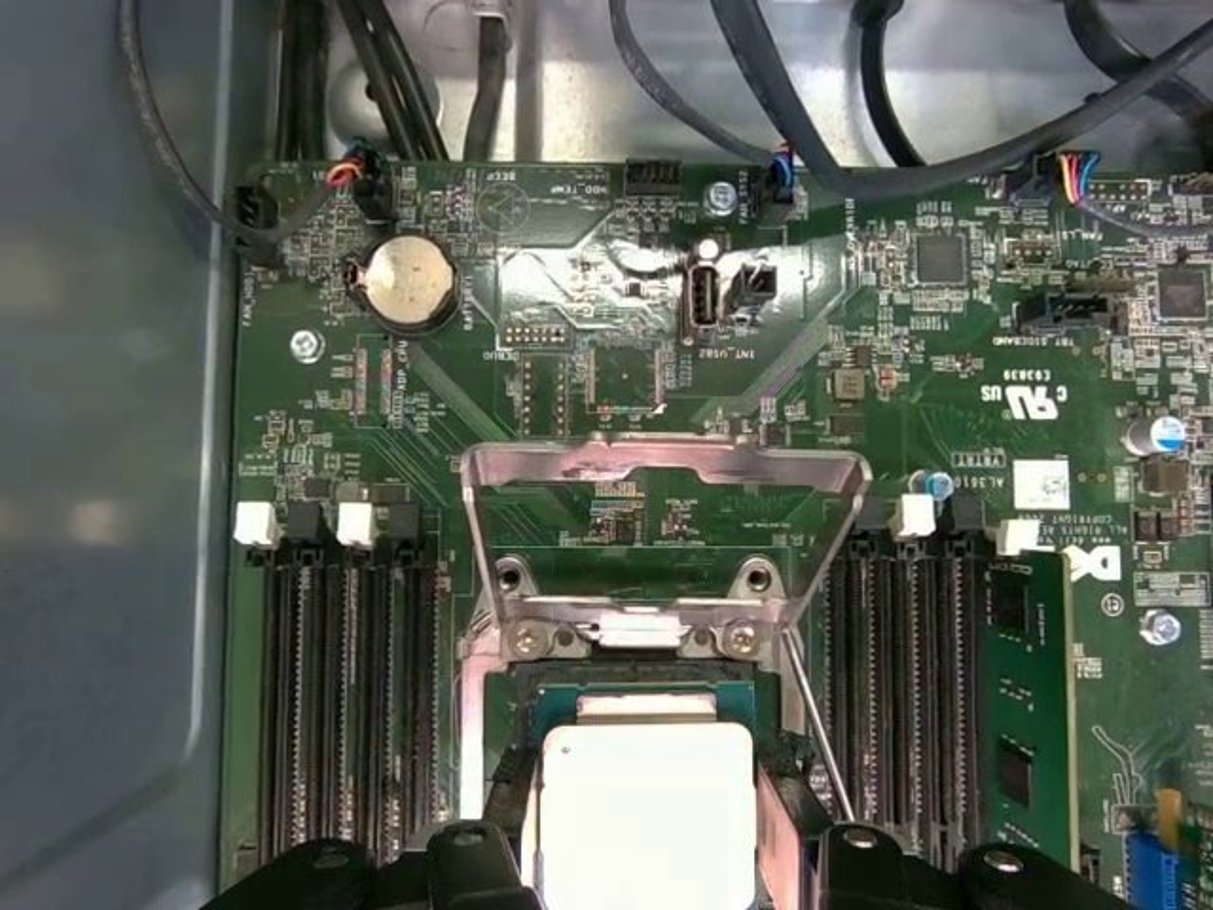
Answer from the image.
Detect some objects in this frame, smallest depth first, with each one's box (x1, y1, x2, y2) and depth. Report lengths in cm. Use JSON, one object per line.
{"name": "black cable", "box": [711, 0, 1213, 201], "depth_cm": 12.5}
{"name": "black cable", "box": [608, 0, 771, 167], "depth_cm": 12.6}
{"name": "green motherboard", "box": [222, 163, 1213, 893], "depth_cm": 15.5}
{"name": "black RAM slot", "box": [254, 550, 299, 864], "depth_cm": 16.3}
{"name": "black RAM slot", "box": [347, 555, 392, 859], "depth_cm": 16.4}
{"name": "black RAM slot", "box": [394, 554, 438, 838], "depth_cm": 16.5}
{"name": "black RAM slot", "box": [887, 544, 921, 849], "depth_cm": 16.5}
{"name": "black RAM slot", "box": [915, 555, 951, 866], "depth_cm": 16.6}
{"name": "black RAM slot", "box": [823, 555, 859, 800], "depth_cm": 16.6}
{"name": "black RAM slot", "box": [870, 555, 904, 825], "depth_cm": 16.6}
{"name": "black cable", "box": [853, 0, 925, 167], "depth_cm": 18.5}
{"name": "black cable", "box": [360, 0, 449, 161], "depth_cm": 18.6}
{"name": "black cable", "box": [335, 0, 423, 161], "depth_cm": 18.6}
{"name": "black cable", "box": [273, 2, 301, 161], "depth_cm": 18.6}
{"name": "black cable", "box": [298, 0, 328, 161], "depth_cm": 19.1}
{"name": "black cable", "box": [462, 17, 508, 161], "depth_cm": 19.1}

